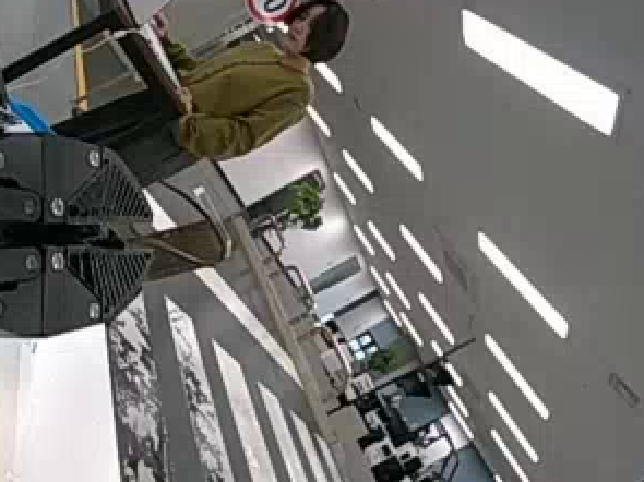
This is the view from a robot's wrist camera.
The distance from the camera to the grey ceiling located at <627, 210> is 2.7 m.
Of the two, the spot at <313, 291> and the spot at <228, 360>, the one nearest the camera is the spot at <228, 360>.
A string stretched from the grey ceiling located at <627, 210> to the spot at <228, 360> would measure 3.1 m.
The spot at <193, 114> appears at a camera distance of 1.5 m.
From where the picture was taken, the spot at <228, 395> is about 3.6 m away.
Along the optical axis, the spot at <308, 131> is offset behind the spot at <503, 142> by 3.4 m.
The camera sees the spot at <586, 53> at a depth of 2.4 m.
